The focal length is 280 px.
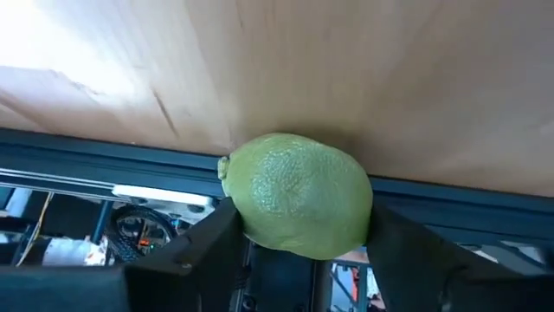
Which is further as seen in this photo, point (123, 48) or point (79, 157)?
point (79, 157)

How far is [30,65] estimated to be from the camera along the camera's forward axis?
3.49 inches

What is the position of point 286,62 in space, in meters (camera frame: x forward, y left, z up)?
(0.075, -0.002, 0.026)

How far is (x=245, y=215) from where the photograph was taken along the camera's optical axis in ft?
0.290

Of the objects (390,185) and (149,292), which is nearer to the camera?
(149,292)

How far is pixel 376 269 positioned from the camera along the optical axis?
9.0 cm

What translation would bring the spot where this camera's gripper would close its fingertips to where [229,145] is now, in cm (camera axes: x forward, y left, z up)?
(2.0, 3.3, 2.6)

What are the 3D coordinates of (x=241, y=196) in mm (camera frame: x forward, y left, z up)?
(91, 12, -12)

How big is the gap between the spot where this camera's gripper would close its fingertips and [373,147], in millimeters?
37

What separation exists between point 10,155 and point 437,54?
0.199 m

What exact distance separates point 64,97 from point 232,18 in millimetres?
83

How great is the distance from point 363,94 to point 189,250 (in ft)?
0.210

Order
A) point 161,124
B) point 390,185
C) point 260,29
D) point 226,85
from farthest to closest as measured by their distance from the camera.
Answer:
point 390,185
point 161,124
point 226,85
point 260,29

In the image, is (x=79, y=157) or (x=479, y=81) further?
(x=79, y=157)

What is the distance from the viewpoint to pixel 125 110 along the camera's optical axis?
0.362ft

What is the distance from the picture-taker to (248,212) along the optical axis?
0.089m

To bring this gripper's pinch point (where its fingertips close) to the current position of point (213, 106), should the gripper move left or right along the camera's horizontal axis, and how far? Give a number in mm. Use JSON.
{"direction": "left", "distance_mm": 34}

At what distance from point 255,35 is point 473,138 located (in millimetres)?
83

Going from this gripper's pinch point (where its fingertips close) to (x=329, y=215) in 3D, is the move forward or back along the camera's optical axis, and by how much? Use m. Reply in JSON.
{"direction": "back", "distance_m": 0.022}

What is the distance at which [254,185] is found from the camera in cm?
8.8

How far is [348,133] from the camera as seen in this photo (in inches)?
4.18

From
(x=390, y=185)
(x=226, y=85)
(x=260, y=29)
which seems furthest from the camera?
(x=390, y=185)

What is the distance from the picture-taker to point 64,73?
0.298ft

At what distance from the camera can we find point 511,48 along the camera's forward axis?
0.202 ft

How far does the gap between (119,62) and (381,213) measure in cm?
9.1

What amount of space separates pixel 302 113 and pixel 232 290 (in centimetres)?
6.0

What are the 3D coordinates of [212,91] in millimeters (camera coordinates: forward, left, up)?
(91, 22, 22)
